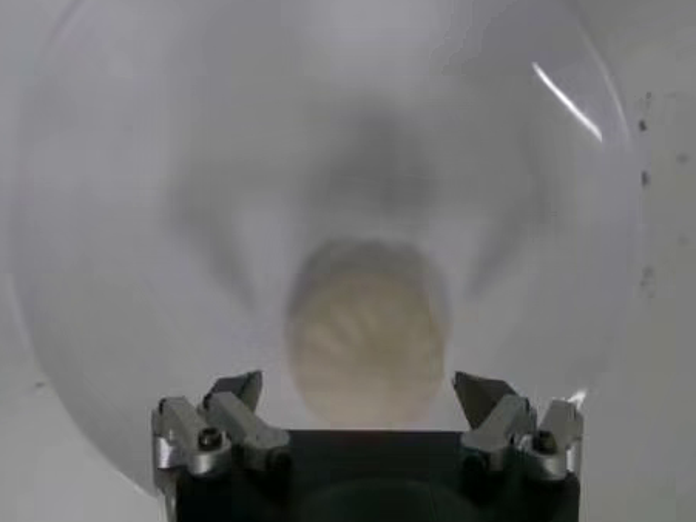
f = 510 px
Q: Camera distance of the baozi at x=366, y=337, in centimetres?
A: 27.0 centimetres from the camera.
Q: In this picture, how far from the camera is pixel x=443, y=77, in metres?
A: About 0.270 metres from the camera.
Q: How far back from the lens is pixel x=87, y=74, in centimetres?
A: Close to 23.5 centimetres.
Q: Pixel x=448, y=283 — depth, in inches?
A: I'd say 10.9 inches.
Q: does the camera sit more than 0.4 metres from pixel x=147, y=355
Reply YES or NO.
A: NO
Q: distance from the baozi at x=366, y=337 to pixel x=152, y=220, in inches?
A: It's about 4.9 inches.
